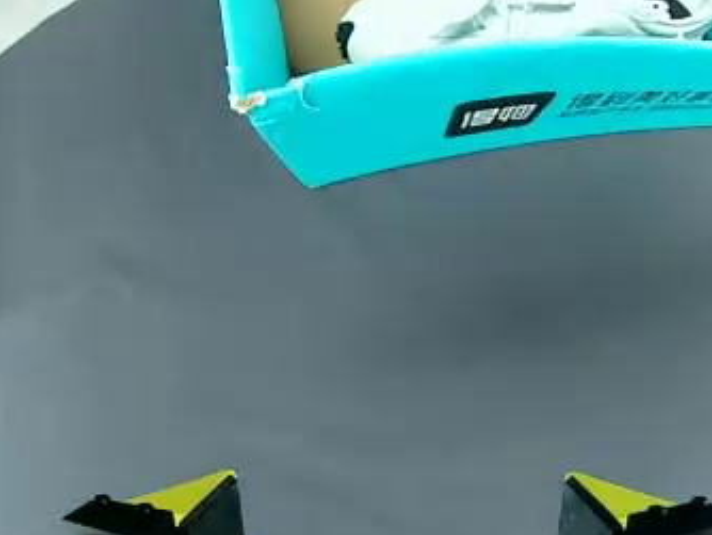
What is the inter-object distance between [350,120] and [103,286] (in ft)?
0.822

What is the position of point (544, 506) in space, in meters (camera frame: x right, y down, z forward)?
(0.147, 0.187, 0.295)

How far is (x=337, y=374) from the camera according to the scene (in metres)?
0.311

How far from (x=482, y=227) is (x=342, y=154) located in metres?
0.117

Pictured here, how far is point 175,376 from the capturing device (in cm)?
31.9

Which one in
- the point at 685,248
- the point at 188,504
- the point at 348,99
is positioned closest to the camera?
the point at 188,504

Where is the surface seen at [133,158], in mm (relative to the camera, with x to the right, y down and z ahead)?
(-183, -92, 329)

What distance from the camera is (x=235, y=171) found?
1.056 ft

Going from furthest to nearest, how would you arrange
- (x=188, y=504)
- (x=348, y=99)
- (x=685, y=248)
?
(x=685, y=248) → (x=348, y=99) → (x=188, y=504)

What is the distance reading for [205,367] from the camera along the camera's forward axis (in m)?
0.318

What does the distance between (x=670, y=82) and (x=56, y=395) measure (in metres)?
0.519

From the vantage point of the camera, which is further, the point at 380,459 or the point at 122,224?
the point at 122,224

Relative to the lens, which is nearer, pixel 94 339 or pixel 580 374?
pixel 580 374

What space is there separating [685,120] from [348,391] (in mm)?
344

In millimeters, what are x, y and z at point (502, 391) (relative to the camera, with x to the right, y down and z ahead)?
(105, 88, 302)

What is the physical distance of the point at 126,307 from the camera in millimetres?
325

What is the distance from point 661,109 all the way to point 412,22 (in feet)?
0.594

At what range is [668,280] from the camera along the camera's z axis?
0.296 meters

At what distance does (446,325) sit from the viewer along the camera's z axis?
0.307m

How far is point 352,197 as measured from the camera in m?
0.315

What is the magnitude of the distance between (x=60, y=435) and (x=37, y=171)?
0.243m

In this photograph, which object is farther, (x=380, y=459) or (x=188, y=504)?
(x=380, y=459)

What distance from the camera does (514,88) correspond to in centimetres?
19.9
